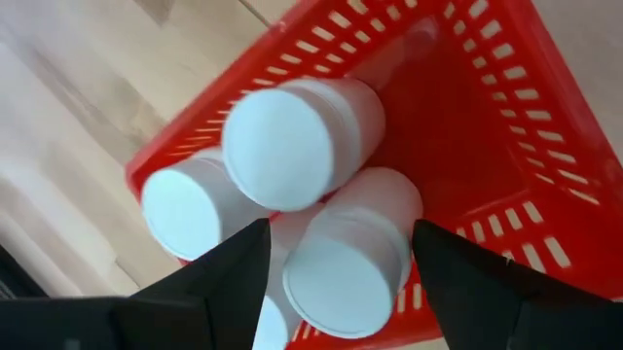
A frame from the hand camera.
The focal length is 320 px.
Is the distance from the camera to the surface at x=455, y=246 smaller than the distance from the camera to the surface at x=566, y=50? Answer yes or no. yes
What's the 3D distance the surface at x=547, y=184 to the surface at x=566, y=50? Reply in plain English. About 50 mm, straight-line.
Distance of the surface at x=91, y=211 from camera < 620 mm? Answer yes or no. yes
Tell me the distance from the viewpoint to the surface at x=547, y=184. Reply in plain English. 121 mm or so.
